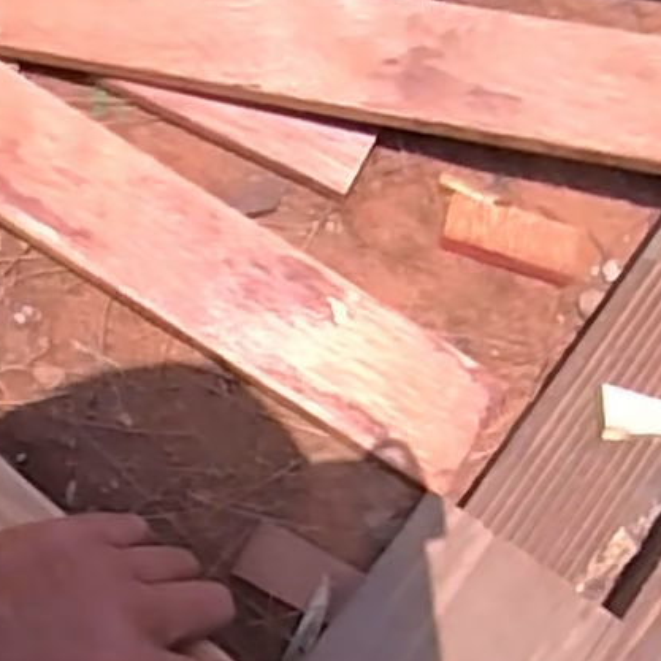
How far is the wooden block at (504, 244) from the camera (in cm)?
50.1
